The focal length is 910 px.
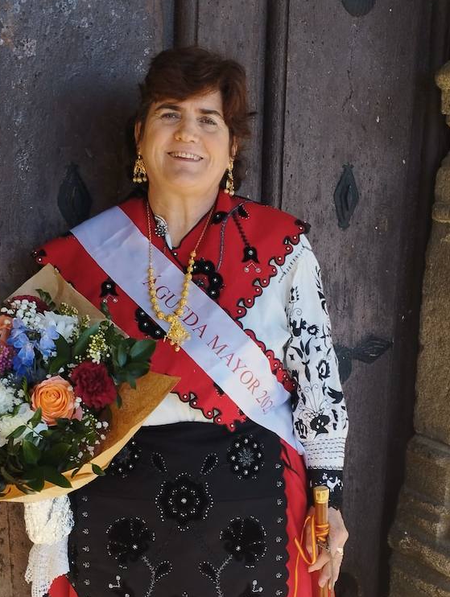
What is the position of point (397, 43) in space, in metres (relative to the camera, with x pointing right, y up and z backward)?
(0.44, 0.65, -2.41)

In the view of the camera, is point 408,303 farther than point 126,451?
Yes

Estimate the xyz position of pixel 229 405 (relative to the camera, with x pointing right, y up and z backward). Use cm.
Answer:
(1, -22, -186)

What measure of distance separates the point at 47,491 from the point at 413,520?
51.1 inches

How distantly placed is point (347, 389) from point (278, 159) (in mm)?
671

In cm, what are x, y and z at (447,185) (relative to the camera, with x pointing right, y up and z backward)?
(58, 29, -243)

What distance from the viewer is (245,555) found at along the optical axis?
185cm

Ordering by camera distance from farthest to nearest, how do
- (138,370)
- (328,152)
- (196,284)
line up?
(328,152), (196,284), (138,370)

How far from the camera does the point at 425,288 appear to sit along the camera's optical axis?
2.51m

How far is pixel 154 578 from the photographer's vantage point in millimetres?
1825

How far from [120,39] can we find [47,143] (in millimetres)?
284

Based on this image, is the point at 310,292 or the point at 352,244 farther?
the point at 352,244

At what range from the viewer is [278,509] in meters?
1.89

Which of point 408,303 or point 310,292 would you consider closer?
point 310,292

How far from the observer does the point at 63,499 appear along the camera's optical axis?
1.79 metres

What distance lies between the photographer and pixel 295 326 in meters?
1.93

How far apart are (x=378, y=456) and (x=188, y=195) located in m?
1.08

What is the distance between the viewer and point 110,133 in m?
2.06

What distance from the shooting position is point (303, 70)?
7.43ft

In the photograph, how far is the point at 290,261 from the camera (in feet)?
6.35

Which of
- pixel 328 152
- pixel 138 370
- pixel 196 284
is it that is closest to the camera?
pixel 138 370

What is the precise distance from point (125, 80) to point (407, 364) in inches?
44.6

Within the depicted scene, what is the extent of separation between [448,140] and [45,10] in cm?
114
